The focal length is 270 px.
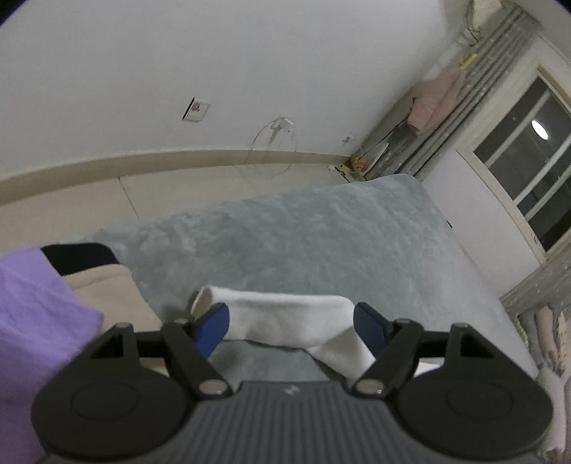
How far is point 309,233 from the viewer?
37.7 centimetres

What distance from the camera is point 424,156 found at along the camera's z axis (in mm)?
2037

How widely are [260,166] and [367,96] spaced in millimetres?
926

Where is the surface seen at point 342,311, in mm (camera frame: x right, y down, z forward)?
(40, 54, 210)

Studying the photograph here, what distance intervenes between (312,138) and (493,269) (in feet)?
6.70

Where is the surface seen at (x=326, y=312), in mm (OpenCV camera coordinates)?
(26, 55, 210)

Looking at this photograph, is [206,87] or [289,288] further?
[206,87]

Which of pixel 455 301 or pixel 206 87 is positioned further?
pixel 206 87

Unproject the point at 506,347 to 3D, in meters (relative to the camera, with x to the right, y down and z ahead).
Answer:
(0.861, 0.416, 0.764)

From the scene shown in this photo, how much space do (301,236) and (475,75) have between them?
241.9 cm

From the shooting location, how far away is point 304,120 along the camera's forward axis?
1.39 metres

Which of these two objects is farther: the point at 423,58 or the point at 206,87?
the point at 423,58

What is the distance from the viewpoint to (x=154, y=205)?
84.9 cm

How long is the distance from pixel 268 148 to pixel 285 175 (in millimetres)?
219

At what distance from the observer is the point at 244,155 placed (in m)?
1.31

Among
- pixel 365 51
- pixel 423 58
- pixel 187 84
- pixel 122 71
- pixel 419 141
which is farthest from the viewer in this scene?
pixel 419 141

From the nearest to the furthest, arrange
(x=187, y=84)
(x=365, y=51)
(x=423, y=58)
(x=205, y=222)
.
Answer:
1. (x=205, y=222)
2. (x=187, y=84)
3. (x=365, y=51)
4. (x=423, y=58)

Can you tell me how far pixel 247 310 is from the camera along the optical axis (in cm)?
19.0

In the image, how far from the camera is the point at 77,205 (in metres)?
0.64

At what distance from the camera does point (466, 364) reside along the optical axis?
0.06 m

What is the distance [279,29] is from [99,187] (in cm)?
85.6

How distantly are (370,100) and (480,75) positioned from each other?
44.65 inches

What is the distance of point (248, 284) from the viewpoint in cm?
25.6
